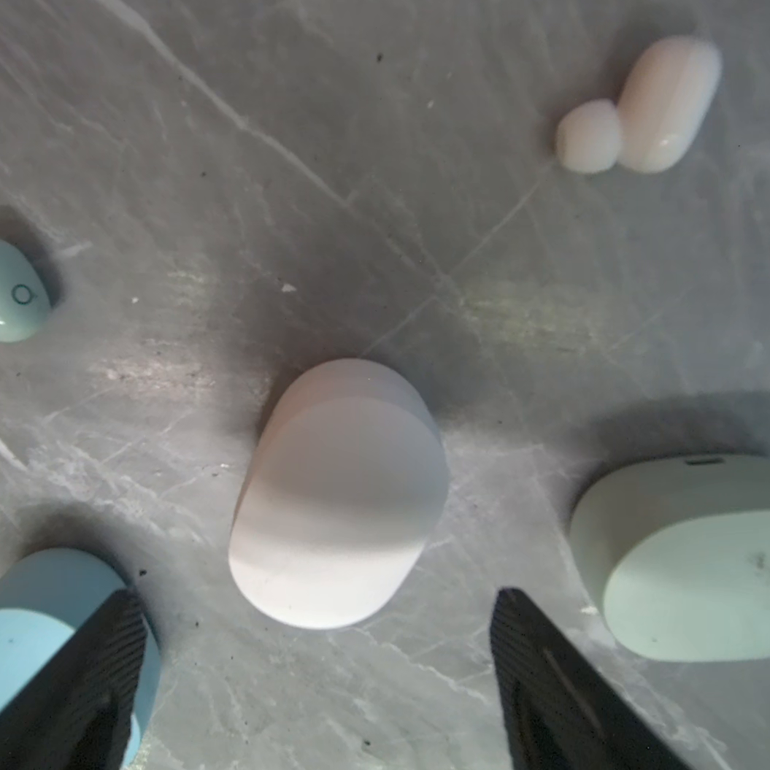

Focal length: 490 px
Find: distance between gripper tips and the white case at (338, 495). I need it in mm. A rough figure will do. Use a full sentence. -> The separation between the fingertips and the white case at (338, 495) measures 21 millimetres.
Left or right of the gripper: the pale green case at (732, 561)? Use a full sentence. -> Compared with the jaws, the pale green case at (732, 561) is off to the right.
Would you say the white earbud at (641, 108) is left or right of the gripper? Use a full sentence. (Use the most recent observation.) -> To bring the tool in line with the white earbud at (641, 108), nudge it right.
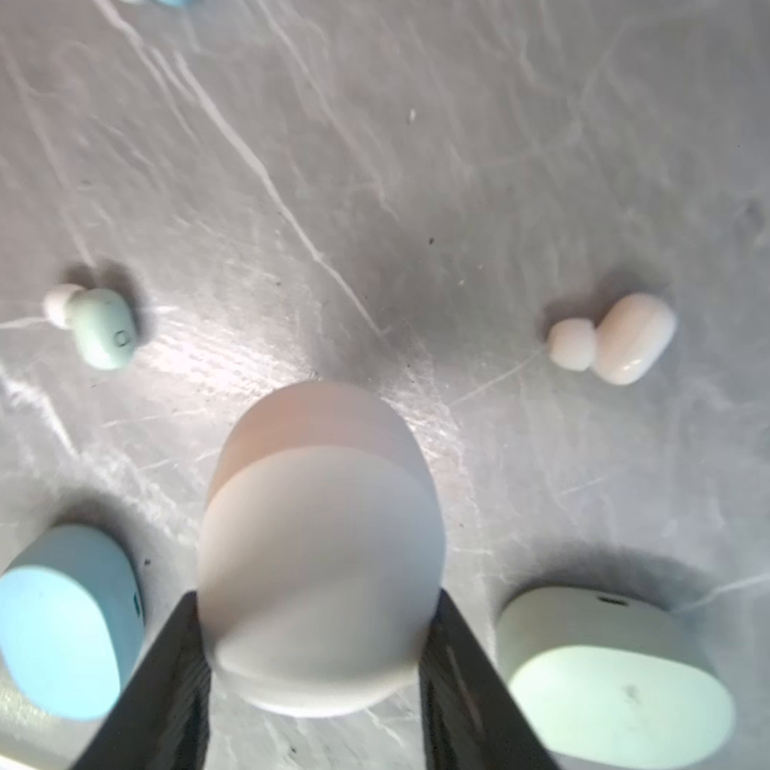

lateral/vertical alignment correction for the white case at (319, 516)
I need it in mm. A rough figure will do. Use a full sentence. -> For a straight-on approach to the white case at (319, 516), shift the end effector 1 millimetre right and 33 millimetres up.
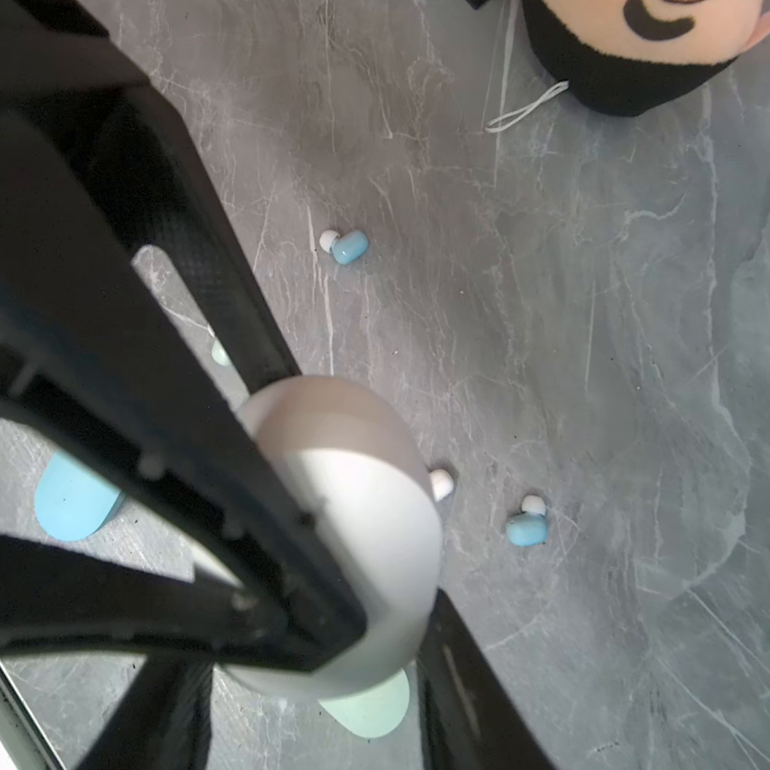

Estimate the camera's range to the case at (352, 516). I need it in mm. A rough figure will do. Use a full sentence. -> Along the camera's viewing axis, the case at (352, 516) is 73 millimetres out.
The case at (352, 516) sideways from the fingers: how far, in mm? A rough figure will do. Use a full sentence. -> The arm's lateral step to align the jaws with the case at (352, 516) is 6 millimetres right.
